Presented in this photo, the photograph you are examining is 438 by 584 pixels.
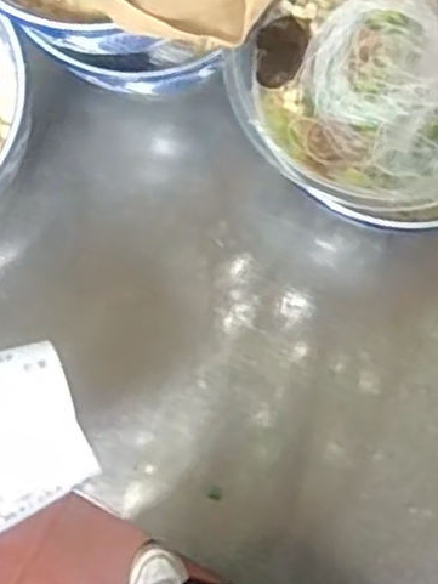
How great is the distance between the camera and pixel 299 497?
510 mm

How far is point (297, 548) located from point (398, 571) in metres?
0.06

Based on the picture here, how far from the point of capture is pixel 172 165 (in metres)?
0.54

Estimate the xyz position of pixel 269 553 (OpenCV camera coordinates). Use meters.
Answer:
(0.030, 0.151, 0.506)

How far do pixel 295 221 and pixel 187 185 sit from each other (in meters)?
0.07

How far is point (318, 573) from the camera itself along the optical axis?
50.2cm

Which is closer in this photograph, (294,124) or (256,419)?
(294,124)

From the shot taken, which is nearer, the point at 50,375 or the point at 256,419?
the point at 50,375

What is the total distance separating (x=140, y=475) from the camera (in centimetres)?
51.4

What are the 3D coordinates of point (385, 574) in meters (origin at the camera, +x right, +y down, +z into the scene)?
(0.096, 0.162, 0.499)

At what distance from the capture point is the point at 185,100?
0.55 meters

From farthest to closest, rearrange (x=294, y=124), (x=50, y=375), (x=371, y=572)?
(x=371, y=572) → (x=294, y=124) → (x=50, y=375)

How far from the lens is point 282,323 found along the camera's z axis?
1.723 ft

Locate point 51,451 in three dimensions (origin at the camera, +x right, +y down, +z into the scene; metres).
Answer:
(-0.075, 0.071, 0.393)

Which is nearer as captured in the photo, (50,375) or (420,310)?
(50,375)

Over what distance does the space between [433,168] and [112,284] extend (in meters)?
0.21

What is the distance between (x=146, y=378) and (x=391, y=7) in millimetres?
257

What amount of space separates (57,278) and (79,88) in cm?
12.7

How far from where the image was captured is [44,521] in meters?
1.29

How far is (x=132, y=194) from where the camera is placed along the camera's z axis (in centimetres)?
54.2

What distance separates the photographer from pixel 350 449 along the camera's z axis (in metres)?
0.51

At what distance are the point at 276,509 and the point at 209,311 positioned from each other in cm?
12.3

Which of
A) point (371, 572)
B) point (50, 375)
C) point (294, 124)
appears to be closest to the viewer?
point (50, 375)
